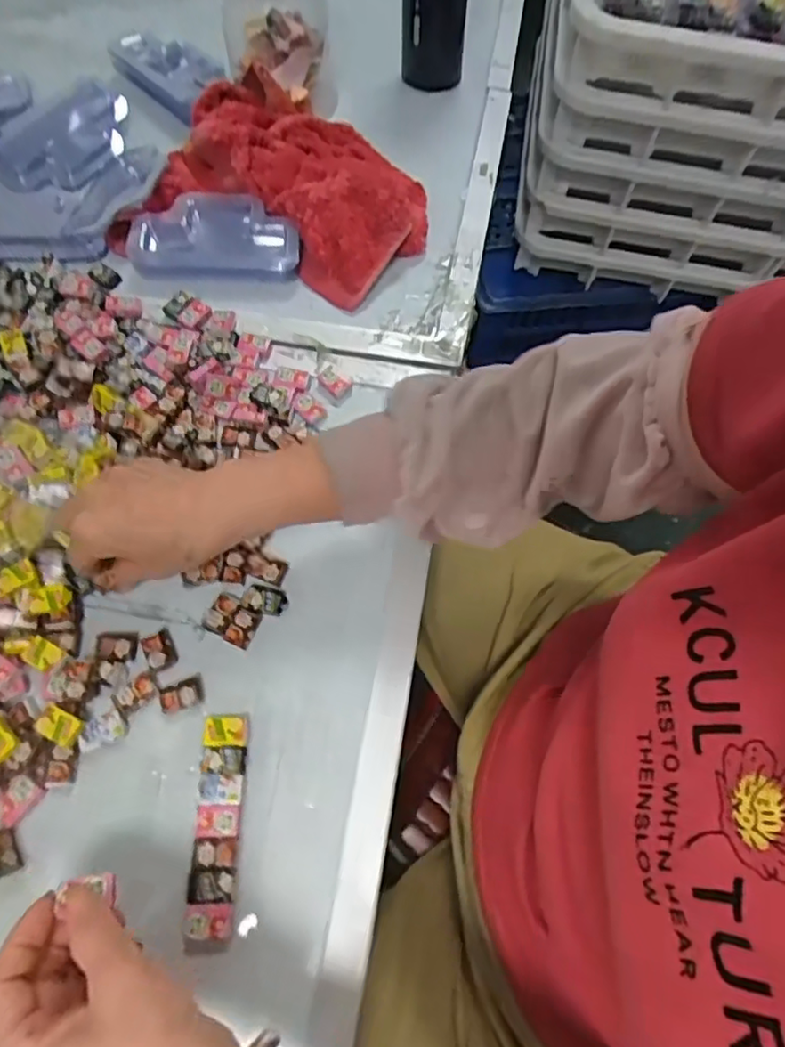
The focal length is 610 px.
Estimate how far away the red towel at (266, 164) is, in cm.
53.3
